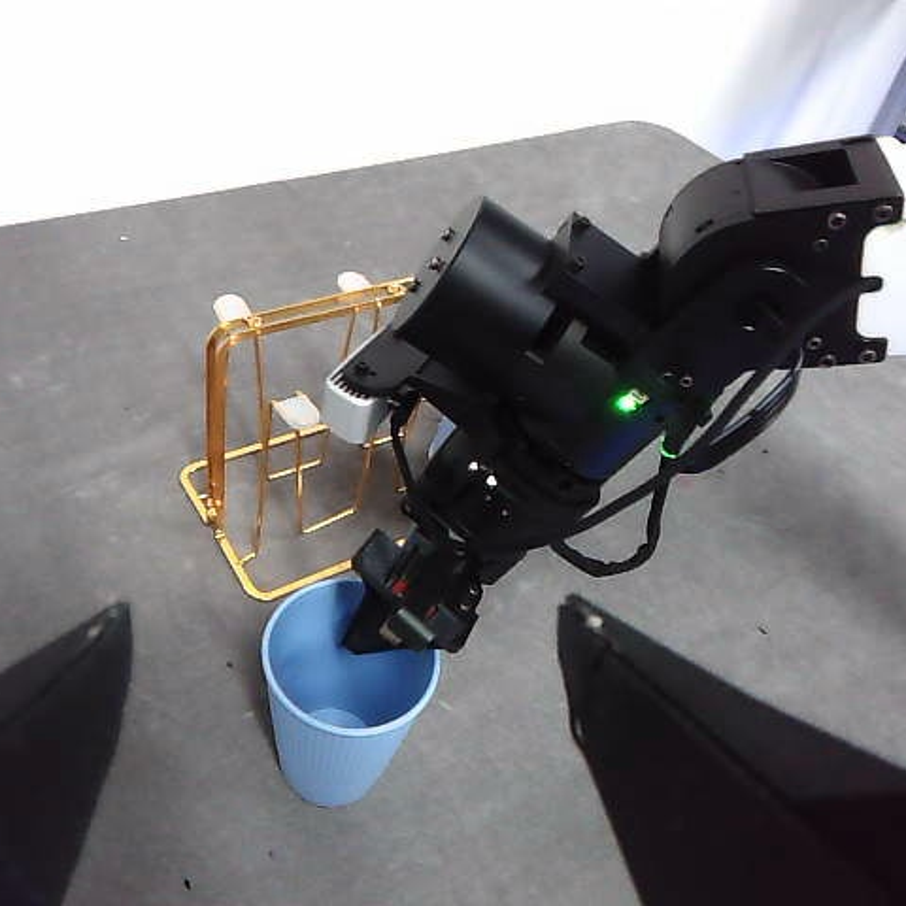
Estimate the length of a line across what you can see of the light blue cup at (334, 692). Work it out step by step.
True size ≈ 8.3 cm
Edges: (264, 628), (397, 749)
Size in pixels = √((397 - 264)² + (749 - 628)²) = 180 px
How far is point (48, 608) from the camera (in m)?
0.53
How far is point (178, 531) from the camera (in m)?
0.58
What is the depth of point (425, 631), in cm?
38.5
